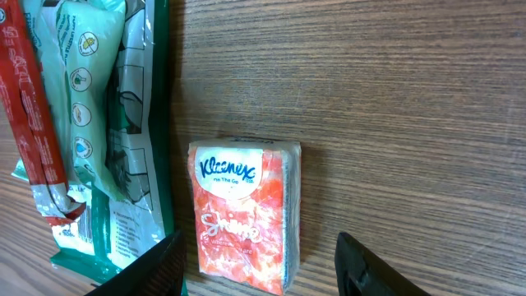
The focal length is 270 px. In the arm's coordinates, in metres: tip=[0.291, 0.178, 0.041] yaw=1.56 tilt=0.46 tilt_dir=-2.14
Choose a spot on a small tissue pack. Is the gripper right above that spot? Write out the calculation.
Small tissue pack: at (244, 211)
Where the gripper would land: (283, 215)
Error right in the picture ≈ -0.019 m
Error up in the picture ≈ -0.001 m
Picture right, in the arm's axes = (cos(yaw), sin(yaw)) = (cos(1.56), sin(1.56)) = (0.011, 1.000)
Picture up, in the arm's axes = (-sin(yaw), cos(yaw)) = (-1.000, 0.011)
Move = error right × picture right + error up × picture up = -0.019 × (0.011, 1.000) + (-0.001) × (-1.000, 0.011) = (0.001, -0.019) m
Goal = tip + move = (0.291, 0.178) + (0.001, -0.019) = (0.292, 0.159) m
Length of the move = √(0.001² + (-0.019)²) = 0.019 m
Lined up (within 0.02 m)? 0.019 < 0.02, so yes
